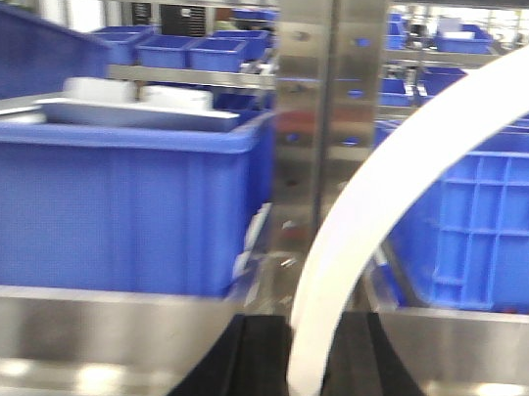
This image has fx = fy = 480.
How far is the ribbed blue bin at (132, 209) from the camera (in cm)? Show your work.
Physical size: about 15.1 cm
Edges: (132, 129), (132, 290)
Size in the image = 290 - 129 = 161 px
Depth = focal length * physical size / size in the image = 480 * 15.1 / 161 = 45.0 cm
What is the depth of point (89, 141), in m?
0.41
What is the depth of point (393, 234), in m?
0.62
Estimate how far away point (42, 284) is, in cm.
45.5
